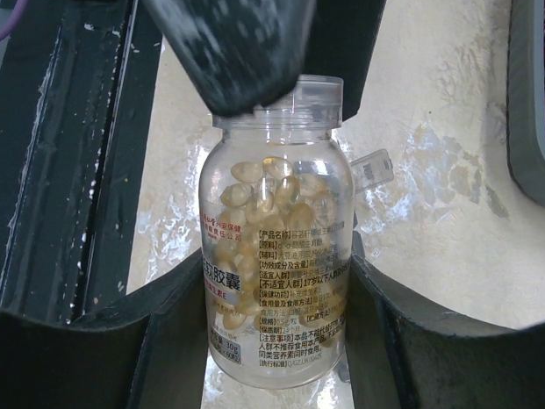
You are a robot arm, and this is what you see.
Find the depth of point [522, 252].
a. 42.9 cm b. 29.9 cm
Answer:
b. 29.9 cm
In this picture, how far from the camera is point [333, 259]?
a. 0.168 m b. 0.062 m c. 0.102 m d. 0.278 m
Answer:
c. 0.102 m
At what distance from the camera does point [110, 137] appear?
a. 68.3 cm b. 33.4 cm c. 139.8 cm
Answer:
b. 33.4 cm
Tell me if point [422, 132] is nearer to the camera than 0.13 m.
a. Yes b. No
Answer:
b. No
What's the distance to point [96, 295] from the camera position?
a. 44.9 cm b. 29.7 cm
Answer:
b. 29.7 cm
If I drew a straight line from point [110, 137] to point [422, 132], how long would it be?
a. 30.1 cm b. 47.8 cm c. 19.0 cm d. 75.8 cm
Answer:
a. 30.1 cm
